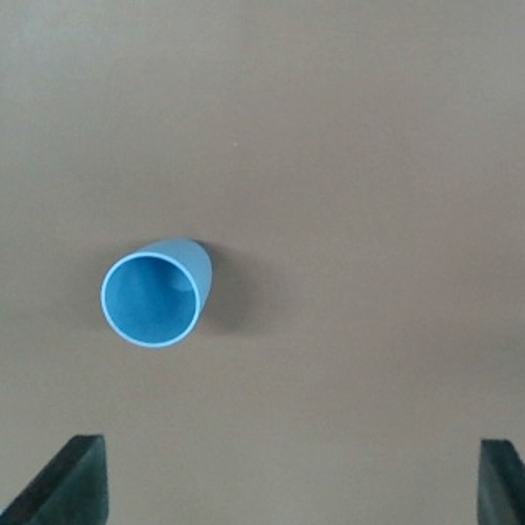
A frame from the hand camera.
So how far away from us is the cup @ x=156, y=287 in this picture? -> It's about 58 centimeters away.
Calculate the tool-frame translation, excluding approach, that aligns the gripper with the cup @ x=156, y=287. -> To line the gripper up with the cup @ x=156, y=287 in its own frame, it should move 15 centimeters to the left and 5 centimeters down.
